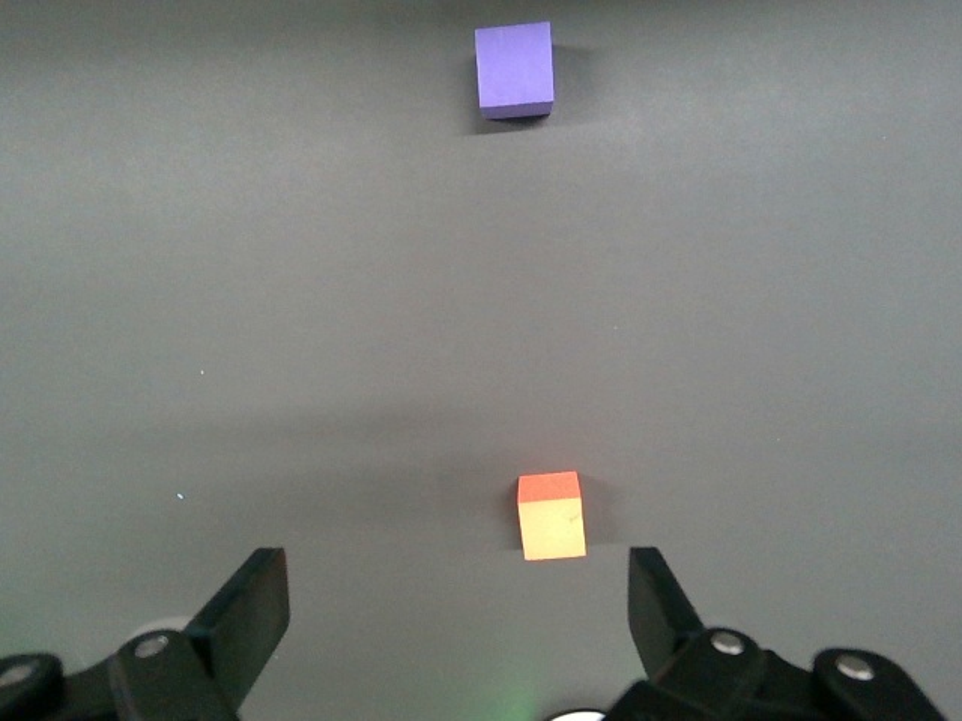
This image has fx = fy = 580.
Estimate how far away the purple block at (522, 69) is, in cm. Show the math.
Actual size ≈ 6.0 cm
Edges: (478, 73), (552, 68)
Size in pixels = sqrt((552 - 478)^2 + (73 - 68)^2) = 74 px
Distance from the camera = focal length * actual size / size in pixels = 580 * 6.0 / 74 = 47.0 cm
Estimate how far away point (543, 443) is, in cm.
60.6
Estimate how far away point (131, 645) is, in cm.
10.8
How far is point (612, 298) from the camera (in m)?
0.567
